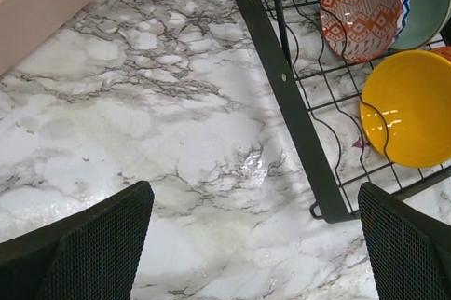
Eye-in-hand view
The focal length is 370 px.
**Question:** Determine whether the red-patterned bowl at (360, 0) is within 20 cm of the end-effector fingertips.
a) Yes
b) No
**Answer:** b

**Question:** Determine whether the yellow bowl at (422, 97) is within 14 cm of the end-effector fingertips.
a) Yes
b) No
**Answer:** b

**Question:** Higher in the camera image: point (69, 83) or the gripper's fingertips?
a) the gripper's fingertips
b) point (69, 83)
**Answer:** b

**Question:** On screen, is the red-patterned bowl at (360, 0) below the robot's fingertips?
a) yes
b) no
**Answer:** b

